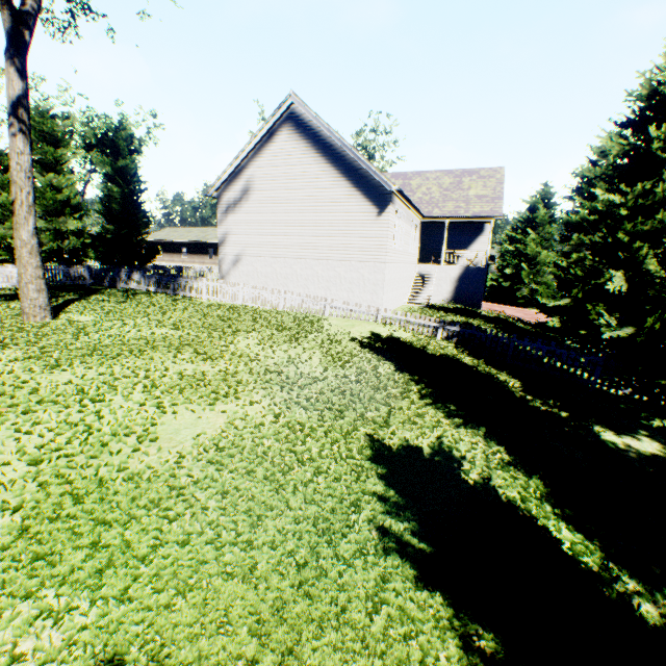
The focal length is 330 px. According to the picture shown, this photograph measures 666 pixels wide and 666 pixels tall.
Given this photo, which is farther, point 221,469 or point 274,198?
point 274,198

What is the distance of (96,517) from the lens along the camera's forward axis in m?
3.66

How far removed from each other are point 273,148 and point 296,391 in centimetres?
1503

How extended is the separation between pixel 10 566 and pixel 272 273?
658 inches

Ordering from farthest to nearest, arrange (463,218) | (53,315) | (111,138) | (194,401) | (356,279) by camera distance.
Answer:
(111,138) → (463,218) → (356,279) → (53,315) → (194,401)

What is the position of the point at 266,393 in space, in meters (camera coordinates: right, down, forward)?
(-1.40, 1.29, 7.05)

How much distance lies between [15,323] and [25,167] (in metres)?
5.07

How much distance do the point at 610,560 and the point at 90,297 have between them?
22.3m

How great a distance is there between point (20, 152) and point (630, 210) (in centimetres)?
2038

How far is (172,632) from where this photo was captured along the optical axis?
2797 millimetres

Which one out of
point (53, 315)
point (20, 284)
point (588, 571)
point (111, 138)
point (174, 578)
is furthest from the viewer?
point (111, 138)

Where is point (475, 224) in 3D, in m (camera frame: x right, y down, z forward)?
(10.96, -8.39, 25.70)

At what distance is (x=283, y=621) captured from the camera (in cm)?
304

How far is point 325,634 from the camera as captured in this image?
296 cm

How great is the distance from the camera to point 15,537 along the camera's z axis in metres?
3.39

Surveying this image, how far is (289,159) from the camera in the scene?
679 inches

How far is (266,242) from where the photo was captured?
1861 cm

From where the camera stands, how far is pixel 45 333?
32.9 ft

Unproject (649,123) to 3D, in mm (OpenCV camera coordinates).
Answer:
(10928, -7232, 11484)

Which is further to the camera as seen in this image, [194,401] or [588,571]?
[194,401]

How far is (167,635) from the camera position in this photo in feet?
9.07

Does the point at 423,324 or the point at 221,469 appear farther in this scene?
the point at 423,324

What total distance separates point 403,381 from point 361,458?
12.0ft
